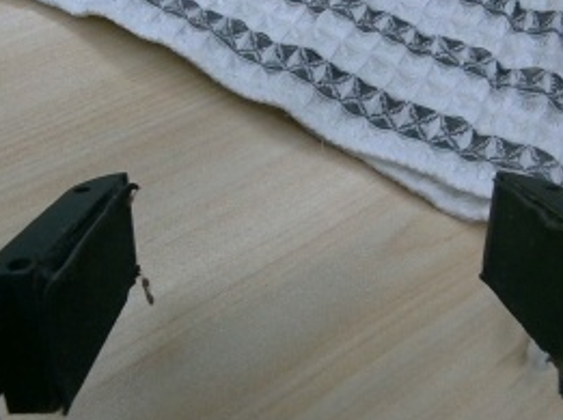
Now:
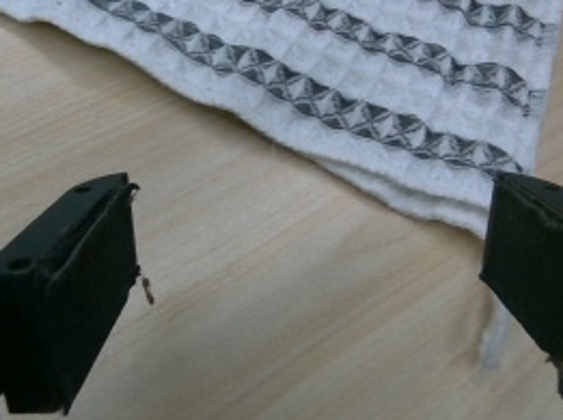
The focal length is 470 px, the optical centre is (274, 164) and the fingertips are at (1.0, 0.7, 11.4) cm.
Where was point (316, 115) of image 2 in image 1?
[364, 114]
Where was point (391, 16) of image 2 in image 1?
[436, 19]
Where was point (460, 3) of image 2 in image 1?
[505, 8]
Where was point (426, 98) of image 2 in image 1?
[472, 100]
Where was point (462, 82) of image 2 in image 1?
[508, 87]
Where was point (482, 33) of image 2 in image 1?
[526, 38]
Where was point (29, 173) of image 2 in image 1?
[83, 163]
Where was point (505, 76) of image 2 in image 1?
[551, 81]
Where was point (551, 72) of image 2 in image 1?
out of view
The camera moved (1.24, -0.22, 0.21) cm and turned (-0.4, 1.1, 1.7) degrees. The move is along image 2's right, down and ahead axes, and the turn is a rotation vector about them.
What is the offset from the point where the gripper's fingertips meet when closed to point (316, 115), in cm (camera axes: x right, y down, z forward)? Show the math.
Same point in image 1: (364, 114)
Lens distortion: small
Without the rotation = (364, 114) rotated by (0.4, -1.1, -1.7) degrees = (353, 108)
Disparity in x = 353 − 316 = 37 px
Pixels from centre = 353 − 274 = 79 px
Depth = (focal length × move right − pixels from centre × move ahead) / disparity = (470 × 1.24 − 79 × 0.21) / 37 = (582.8 − 16.59) / 37 = 566.21 / 37 = 15.3 cm
Right of the camera = (x − centre x) × depth / focal length = (316 − 274) × 15.3 / 470 = 1.4 cm
Down from the camera = (y − centre y) × depth / focal length = (115 − 164) × 15.3 / 470 = -1.6 cm
Offset = (right, down, depth) − fingertips = (1.4, -1.6, 15.3) − (1.0, 0.7, 11.4) = (0.4, -2.3, 3.9) cm
Would the fingertips close on that exact spot? no
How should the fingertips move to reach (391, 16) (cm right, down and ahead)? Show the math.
Same point in image 1: (436, 19)
Lens distortion: small
Without the rotation = (436, 19) rotated by (0.4, -1.1, -1.7) degrees = (422, 12)
Disparity in x = 422 − 391 = 31 px
Pixels from centre = 422 − 274 = 148 px
Depth = (focal length × move right − pixels from centre × move ahead) / disparity = (470 × 1.24 − 148 × 0.21) / 31 = (582.8 − 31.08) / 31 = 551.72 / 31 = 17.8 cm
Right of the camera = (x − centre x) × depth / focal length = (391 − 274) × 17.8 / 470 = 4.4 cm
Down from the camera = (y − centre y) × depth / focal length = (16 − 164) × 17.8 / 470 = -5.6 cm
Offset = (right, down, depth) − fingertips = (4.4, -5.6, 17.8) − (1.0, 0.7, 11.4) = (3.4, -6.3, 6.4) cm
Would the fingertips close on that exact spot? no
